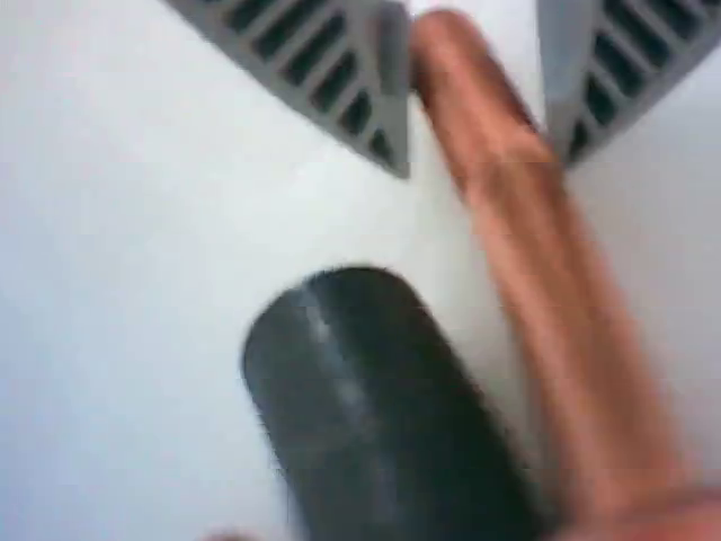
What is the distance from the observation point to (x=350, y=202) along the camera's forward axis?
109 mm

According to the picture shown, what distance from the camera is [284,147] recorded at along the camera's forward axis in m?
0.102

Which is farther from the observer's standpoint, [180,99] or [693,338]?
[693,338]

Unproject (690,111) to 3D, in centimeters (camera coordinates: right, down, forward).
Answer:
(7.6, -3.4, 11.4)

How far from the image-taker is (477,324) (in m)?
0.128

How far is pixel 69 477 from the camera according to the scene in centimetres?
12.5

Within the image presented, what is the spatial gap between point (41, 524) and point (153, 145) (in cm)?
10.3

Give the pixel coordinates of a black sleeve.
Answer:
[362,393]

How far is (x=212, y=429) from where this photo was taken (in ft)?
0.416

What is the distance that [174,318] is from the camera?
0.113 m

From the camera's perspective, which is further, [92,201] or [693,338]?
[693,338]

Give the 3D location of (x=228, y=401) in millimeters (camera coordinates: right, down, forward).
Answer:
(-29, 33, 124)

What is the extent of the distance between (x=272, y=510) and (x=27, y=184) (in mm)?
102

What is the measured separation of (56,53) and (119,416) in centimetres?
7.9

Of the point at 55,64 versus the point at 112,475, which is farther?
the point at 112,475

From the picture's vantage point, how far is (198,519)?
0.138 meters

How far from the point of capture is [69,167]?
0.096 metres

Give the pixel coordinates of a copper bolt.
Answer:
[530, 294]
